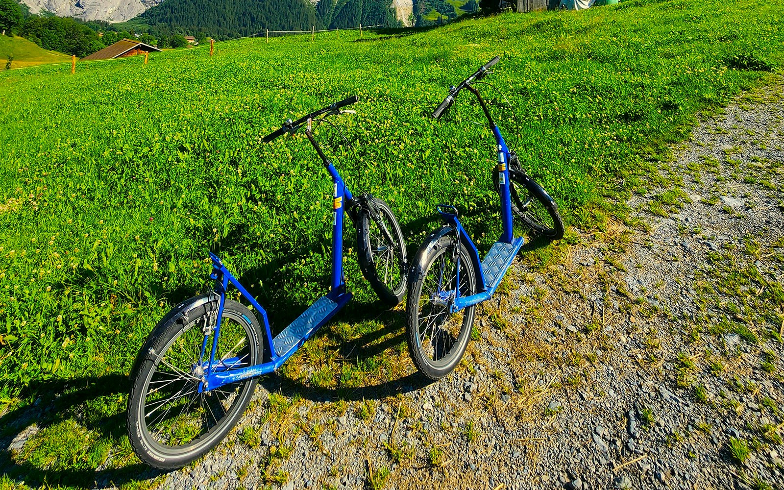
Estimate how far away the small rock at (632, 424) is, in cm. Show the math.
Endpoints: (632, 409), (632, 436)
True span ≈ 20.3 cm
Span in the image = 436 - 409 = 27 px
Focal length ≈ 420 px
Distance from the camera = focal length * true span / span in the image = 420 * 20.3 / 27 = 315.8 cm
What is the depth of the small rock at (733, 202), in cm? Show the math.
Endpoints: (720, 198), (743, 204)
True span ≈ 34.8 cm
Span in the image = sqrt((743 - 720)^2 + (204 - 198)^2) = 24 px
Distance from the camera = focal length * true span / span in the image = 420 * 34.8 / 24 = 609.0 cm
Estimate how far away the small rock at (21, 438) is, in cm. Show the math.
Endpoints: (9, 450), (36, 424)
True span ≈ 30.9 cm
Span in the image = sqrt((36 - 9)^2 + (450 - 424)^2) = 37 px
Distance from the camera = focal length * true span / span in the image = 420 * 30.9 / 37 = 350.8 cm
